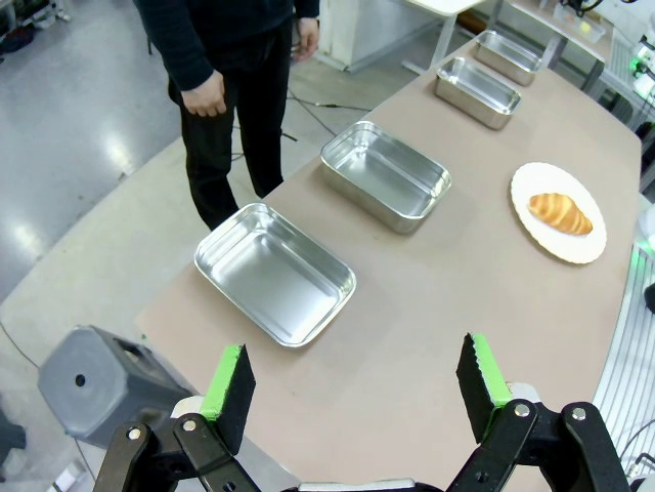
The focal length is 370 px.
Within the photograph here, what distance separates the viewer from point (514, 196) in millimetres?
595

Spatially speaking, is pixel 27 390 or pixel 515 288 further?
pixel 27 390

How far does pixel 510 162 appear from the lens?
0.659 metres

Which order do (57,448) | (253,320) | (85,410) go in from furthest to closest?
(57,448) > (85,410) > (253,320)

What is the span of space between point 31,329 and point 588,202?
2.026 meters

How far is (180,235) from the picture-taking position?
156.4cm

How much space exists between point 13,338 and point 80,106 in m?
1.546

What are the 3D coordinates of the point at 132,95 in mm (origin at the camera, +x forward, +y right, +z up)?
(1987, -1239, 986)

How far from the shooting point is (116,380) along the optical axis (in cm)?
80.1

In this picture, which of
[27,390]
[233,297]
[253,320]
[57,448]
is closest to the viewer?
[253,320]

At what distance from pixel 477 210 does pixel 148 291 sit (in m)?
1.325

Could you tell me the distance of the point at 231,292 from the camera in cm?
48.3

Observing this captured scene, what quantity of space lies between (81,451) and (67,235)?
1.020 meters

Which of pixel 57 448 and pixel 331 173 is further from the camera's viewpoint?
pixel 57 448

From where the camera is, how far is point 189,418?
0.097 meters

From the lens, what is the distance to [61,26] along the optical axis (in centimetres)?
255.2

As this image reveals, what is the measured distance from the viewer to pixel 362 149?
62.3 centimetres

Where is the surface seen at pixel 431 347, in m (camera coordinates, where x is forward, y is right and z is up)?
(0.471, 0.137, -0.128)

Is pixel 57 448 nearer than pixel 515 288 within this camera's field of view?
No

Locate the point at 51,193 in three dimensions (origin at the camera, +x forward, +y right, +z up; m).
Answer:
(1.611, -1.503, 0.318)

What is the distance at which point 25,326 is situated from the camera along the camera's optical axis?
1268mm

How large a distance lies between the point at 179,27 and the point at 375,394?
28.21 inches

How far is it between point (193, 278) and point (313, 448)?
27.3 centimetres
